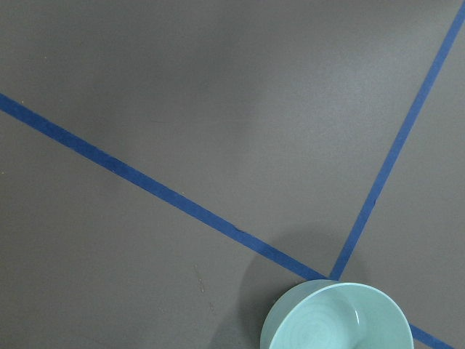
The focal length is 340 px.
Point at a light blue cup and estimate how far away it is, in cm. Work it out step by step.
Pixel: (322, 314)
Edge pixels: (268, 314), (403, 314)
Size in pixels = 403 - 268 = 135 px
Real size ≈ 10.2 cm
Distance from the camera = focal length * real size / size in pixels = 340 * 10.2 / 135 = 25.7 cm
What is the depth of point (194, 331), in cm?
26.4
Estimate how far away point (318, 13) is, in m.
0.286
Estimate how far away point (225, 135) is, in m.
0.269
